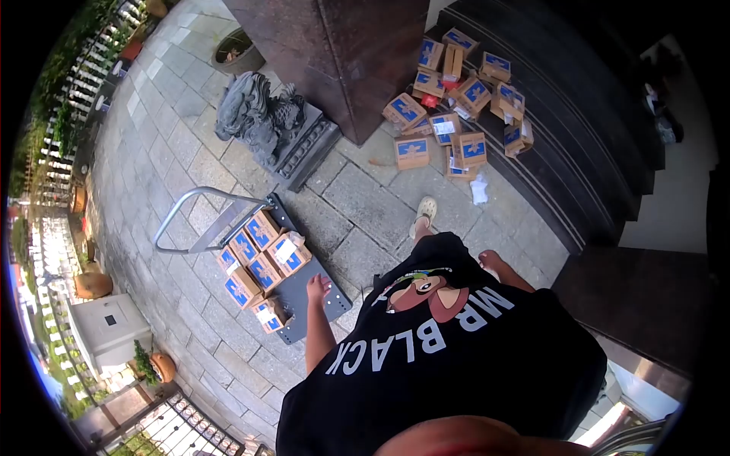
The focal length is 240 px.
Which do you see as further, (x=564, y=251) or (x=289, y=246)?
(x=564, y=251)

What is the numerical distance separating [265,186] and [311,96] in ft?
2.483

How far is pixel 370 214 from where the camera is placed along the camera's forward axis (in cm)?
152.8

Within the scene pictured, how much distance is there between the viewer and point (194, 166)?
1.664 m

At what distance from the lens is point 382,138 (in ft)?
5.031

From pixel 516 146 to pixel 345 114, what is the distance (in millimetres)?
1041

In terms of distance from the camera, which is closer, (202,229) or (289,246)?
(289,246)

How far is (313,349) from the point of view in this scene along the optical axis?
53.3 cm

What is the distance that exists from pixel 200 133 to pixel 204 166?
0.376 metres

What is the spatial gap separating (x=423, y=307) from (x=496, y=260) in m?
0.447

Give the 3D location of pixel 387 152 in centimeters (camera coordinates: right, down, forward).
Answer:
(13.3, -47.9, 152.2)

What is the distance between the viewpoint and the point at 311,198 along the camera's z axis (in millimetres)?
1550

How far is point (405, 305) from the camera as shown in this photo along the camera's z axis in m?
0.338

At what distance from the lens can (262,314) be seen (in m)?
1.276

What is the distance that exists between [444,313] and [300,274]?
4.016 ft

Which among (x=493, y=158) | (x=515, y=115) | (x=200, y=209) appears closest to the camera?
(x=515, y=115)

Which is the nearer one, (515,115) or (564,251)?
(515,115)

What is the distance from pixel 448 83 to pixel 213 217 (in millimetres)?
2018

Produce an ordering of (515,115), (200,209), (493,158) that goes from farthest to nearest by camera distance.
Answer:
(200,209)
(493,158)
(515,115)

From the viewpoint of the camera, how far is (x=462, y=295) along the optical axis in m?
0.286

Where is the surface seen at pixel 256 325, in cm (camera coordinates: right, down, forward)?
(-88.3, 80.8, 159.4)

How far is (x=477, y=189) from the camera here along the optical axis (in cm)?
141.4

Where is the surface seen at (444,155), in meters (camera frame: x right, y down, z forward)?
(0.505, -0.450, 1.433)
